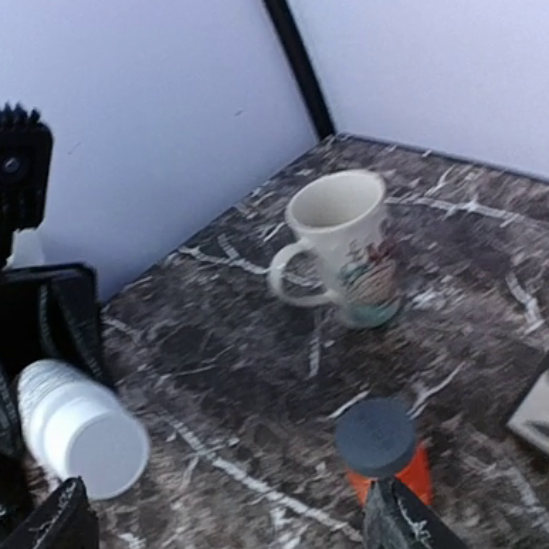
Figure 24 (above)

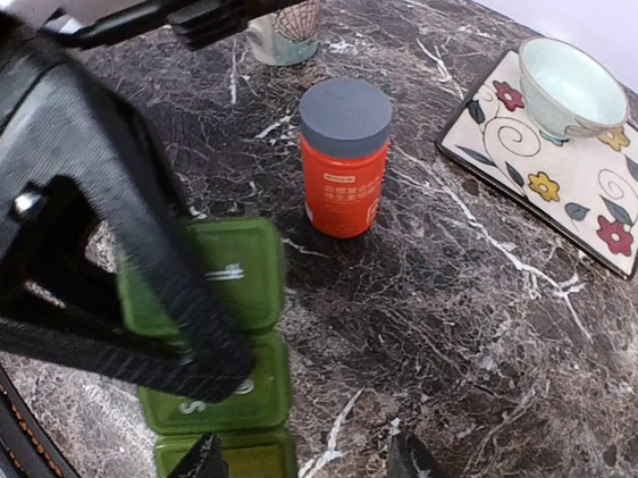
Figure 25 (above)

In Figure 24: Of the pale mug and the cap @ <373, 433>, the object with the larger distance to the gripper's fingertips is the pale mug.
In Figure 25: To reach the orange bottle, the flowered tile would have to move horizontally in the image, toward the left.
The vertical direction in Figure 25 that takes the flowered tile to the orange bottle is up.
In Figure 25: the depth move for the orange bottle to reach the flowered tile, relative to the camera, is farther
